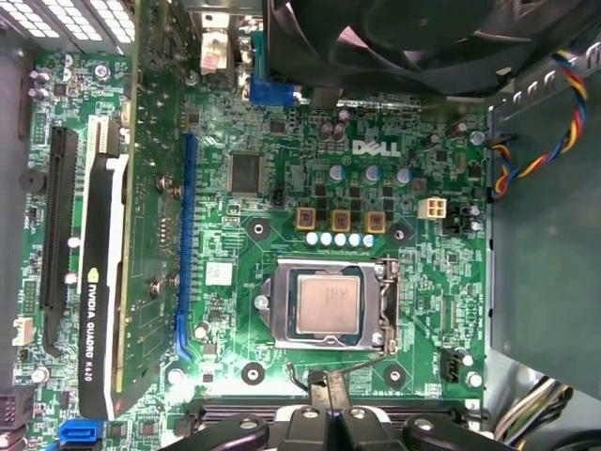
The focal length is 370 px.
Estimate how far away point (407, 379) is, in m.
0.198
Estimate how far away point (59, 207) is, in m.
0.178
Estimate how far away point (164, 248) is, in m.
0.155
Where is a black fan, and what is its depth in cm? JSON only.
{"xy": [423, 61], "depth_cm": 14.4}
